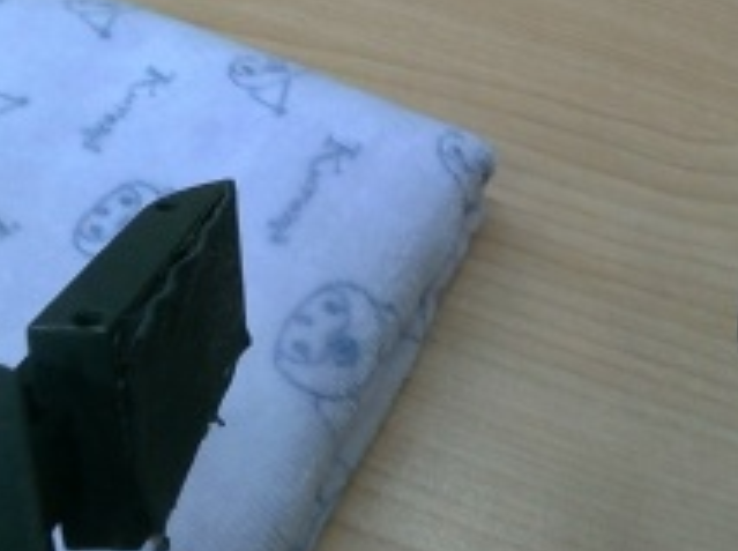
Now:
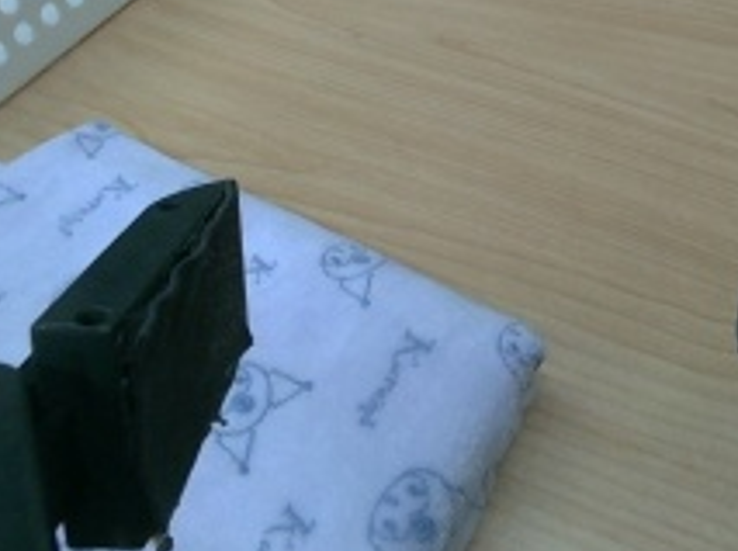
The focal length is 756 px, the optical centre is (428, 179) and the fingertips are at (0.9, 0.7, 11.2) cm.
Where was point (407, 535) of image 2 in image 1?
[322, 357]
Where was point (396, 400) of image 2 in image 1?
[314, 211]
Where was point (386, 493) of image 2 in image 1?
[297, 312]
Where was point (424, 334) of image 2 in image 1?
[349, 138]
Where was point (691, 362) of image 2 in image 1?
[663, 184]
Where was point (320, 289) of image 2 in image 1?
[226, 98]
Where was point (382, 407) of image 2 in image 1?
[297, 220]
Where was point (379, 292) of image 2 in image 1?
[297, 100]
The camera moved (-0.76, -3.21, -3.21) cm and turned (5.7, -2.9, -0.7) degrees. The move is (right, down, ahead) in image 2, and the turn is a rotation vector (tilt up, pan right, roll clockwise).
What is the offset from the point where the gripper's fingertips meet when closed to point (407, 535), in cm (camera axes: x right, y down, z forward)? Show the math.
Match in image 1: (322, 357)
Lens distortion: small
Corrected for the turn = (322, 357) rotated by (-5.7, 2.9, 0.7) degrees = (356, 436)
Parallax in y = 436 - 535 = -99 px
Pixels from centre = 436 - 179 = 257 px
Depth = (focal length * move down - pixels from centre * move ahead) / parallax = (756 * (-3.21) - 257 * (-3.21)) / (-99) = (-2426.76 - (-824.97)) / (-99) = -1601.79 / (-99) = 16.2 cm
Right of the camera = (x - centre x) * depth / focal length = (407 - 428) * 16.2 / 756 = -0.5 cm
Down from the camera = (y - centre y) * depth / focal length = (535 - 179) * 16.2 / 756 = 7.6 cm
From the fingertips = (right, down, depth) - fingertips = (-0.5, 7.6, 16.2) - (0.9, 0.7, 11.2) = (-1.4, 6.9, 5.0) cm
Would the fingertips close on that exact spot? no
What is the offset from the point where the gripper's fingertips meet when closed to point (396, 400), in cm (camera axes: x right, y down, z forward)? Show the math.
Match in image 1: (314, 211)
Lens distortion: small
Corrected for the turn = (314, 211) rotated by (-5.7, 2.9, 0.7) degrees = (351, 285)
Parallax in y = 285 - 400 = -115 px
Pixels from centre = 285 - 179 = 106 px
Depth = (focal length * move down - pixels from centre * move ahead) / parallax = (756 * (-3.21) - 106 * (-3.21)) / (-115) = (-2426.76 - (-340.26)) / (-115) = -2086.5 / (-115) = 18.1 cm
Right of the camera = (x - centre x) * depth / focal length = (396 - 428) * 18.1 / 756 = -0.8 cm
Down from the camera = (y - centre y) * depth / focal length = (400 - 179) * 18.1 / 756 = 5.3 cm
From the fingertips = (right, down, depth) - fingertips = (-0.8, 5.3, 18.1) - (0.9, 0.7, 11.2) = (-1.7, 4.6, 6.9) cm
Would the fingertips close on that exact spot? no
